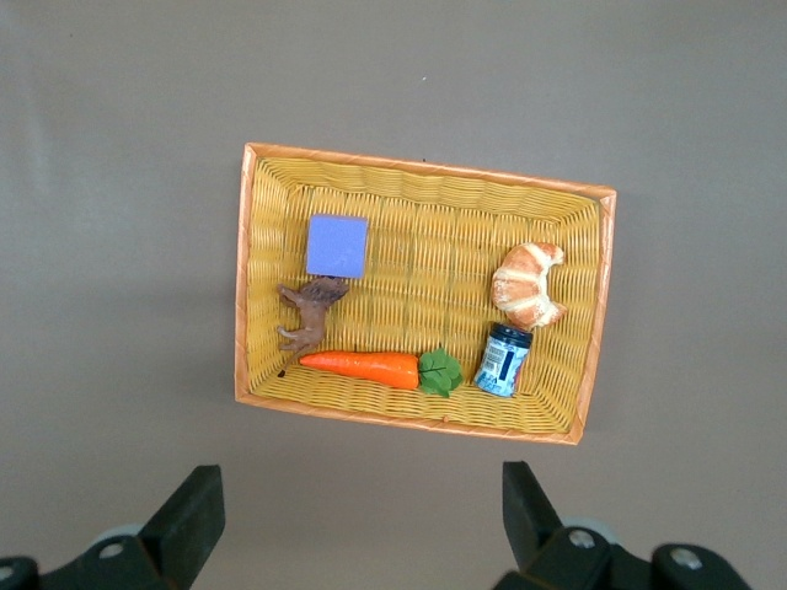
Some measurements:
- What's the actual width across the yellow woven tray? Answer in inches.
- The estimated width of the yellow woven tray is 15.3 inches.
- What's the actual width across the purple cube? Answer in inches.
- The estimated width of the purple cube is 2.4 inches.
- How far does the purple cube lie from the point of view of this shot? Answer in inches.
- Seen from the camera, the purple cube lies at a depth of 19.6 inches.
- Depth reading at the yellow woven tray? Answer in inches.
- From the viewpoint of this photo, the yellow woven tray is 21.8 inches away.
